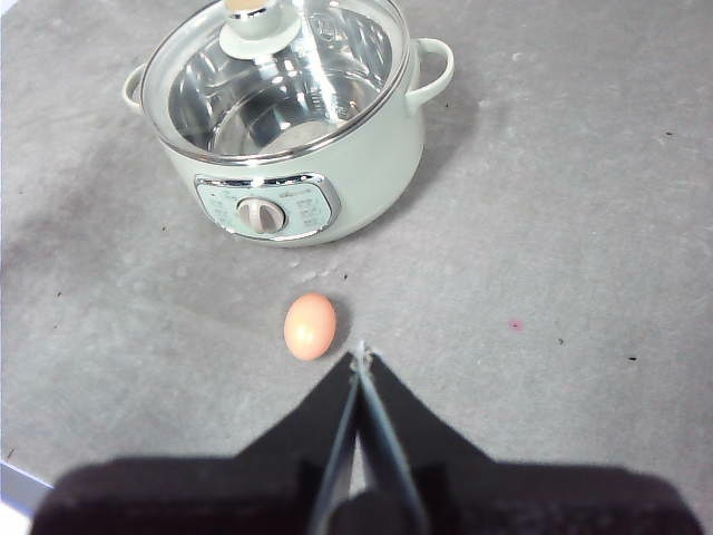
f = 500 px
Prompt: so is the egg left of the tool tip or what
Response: yes

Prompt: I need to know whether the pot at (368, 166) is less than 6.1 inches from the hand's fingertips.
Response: no

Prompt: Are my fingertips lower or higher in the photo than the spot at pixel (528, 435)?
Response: higher

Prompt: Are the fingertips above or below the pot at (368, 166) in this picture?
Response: below

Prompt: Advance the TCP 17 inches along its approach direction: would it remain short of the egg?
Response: no

